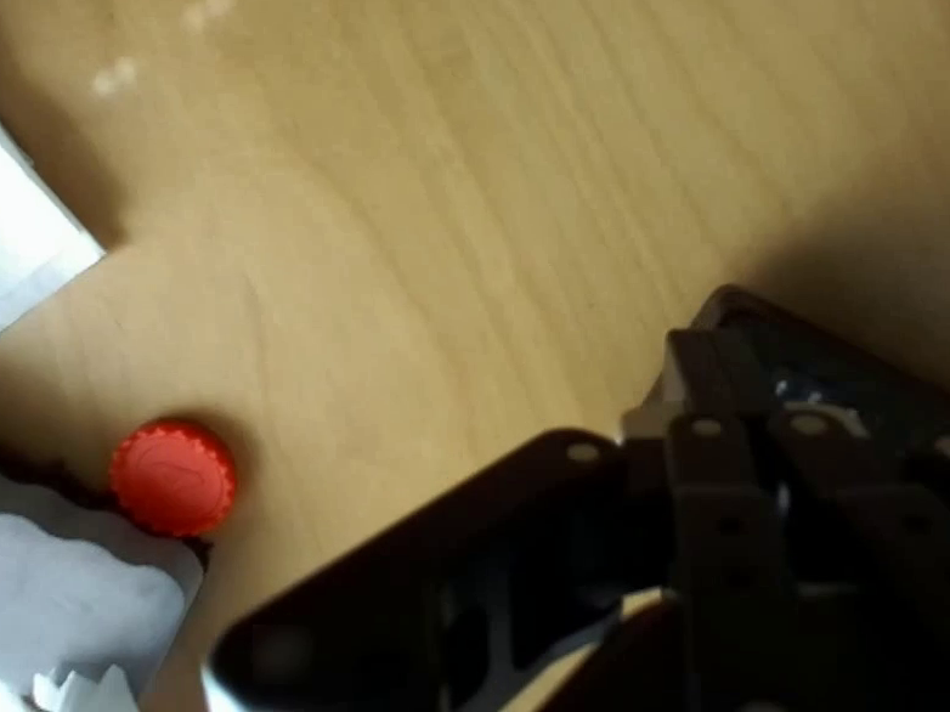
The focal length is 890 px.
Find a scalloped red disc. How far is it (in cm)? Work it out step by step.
Location: (171, 476)
Endpoints: (135, 431), (217, 529)
Span in pixels = √((217 − 135)² + (529 − 431)²) = 128 px
Actual span ≈ 3.3 cm
Depth = focal length × actual span ÷ span in pixels = 890 × 3.3 ÷ 128 = 22.9 cm
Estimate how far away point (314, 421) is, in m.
0.225
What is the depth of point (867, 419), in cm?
18.3
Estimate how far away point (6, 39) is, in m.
0.199
